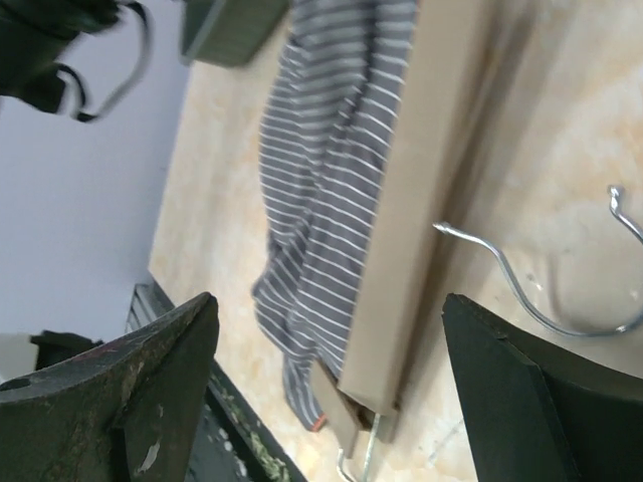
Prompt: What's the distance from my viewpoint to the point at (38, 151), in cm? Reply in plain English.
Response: The z-distance from the camera to the point at (38, 151) is 68.5 cm.

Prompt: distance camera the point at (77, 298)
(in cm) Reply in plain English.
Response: Along the camera's viewing axis, the point at (77, 298) is 75.0 cm out.

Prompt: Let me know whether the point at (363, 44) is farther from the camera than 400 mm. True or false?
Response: False

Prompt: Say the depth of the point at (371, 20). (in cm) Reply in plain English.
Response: Relative to the camera, the point at (371, 20) sits at a depth of 20.1 cm.

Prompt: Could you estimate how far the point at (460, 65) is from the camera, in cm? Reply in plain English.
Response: In this image, the depth of the point at (460, 65) is roughly 16.5 cm.

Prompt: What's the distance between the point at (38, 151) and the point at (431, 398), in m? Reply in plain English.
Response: The distance of the point at (38, 151) from the point at (431, 398) is about 0.718 m.

